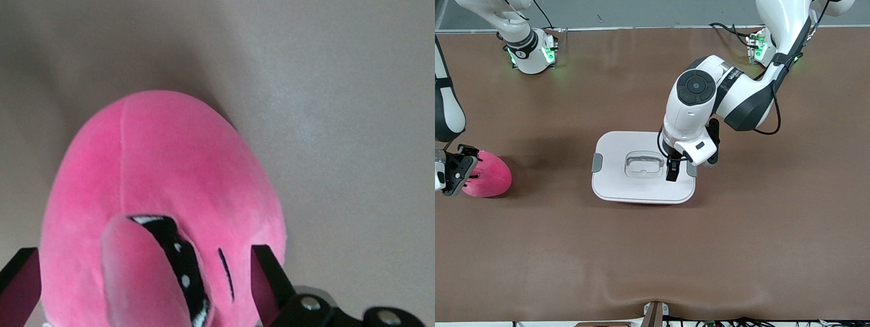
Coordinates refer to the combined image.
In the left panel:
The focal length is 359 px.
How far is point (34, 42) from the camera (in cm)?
29.5
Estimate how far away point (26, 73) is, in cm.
30.1
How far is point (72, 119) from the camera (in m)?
0.30
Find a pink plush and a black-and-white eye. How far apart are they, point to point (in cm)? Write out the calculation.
Pink plush: at (162, 212), depth ≈ 16.5 cm
Black-and-white eye: at (176, 264), depth ≈ 14.6 cm
Gap in the image plane ≈ 1.8 cm
Depth gap = 16.5 - 14.6 = 1.9 cm
Straight-line distance = √(gap in the image plane² + depth gap²) = √(1.8² + 1.9²) = 2.6 cm
